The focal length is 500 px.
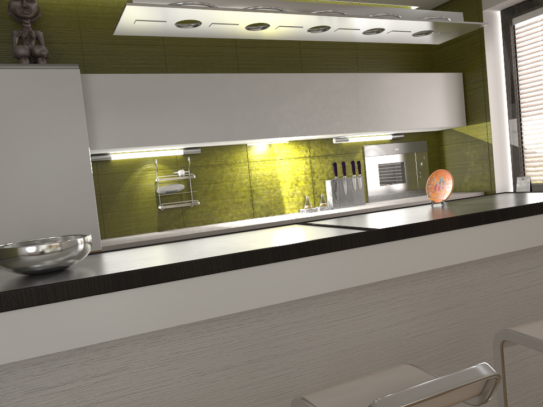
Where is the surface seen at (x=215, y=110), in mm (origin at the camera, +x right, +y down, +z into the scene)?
(-354, -588, 3149)

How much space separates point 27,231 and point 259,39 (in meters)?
2.09

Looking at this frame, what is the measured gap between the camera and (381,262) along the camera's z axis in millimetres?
1877

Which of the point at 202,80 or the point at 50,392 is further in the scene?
the point at 202,80

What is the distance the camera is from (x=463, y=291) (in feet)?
7.65

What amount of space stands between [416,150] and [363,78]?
956mm

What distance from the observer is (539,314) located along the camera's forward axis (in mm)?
2558

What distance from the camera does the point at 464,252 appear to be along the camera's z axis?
206cm

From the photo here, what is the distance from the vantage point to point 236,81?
3.21m

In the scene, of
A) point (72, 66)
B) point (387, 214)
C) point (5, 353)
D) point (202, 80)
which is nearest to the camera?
point (5, 353)

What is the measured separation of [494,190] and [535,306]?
1.55 meters

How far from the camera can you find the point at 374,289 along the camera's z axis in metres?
2.11

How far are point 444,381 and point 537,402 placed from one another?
1800mm

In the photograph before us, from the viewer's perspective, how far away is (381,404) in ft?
3.58

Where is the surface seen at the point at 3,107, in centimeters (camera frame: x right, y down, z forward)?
(-137, -49, 253)

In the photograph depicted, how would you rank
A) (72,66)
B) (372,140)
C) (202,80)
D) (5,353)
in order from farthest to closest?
(372,140)
(202,80)
(72,66)
(5,353)

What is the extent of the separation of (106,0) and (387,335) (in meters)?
2.65

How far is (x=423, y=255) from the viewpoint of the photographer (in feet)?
6.44

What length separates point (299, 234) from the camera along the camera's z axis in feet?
6.60

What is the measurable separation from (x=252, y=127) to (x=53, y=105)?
1206 millimetres

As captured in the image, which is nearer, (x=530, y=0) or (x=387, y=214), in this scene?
(x=387, y=214)

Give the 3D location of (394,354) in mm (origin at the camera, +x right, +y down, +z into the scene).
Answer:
(537, 660, 2160)
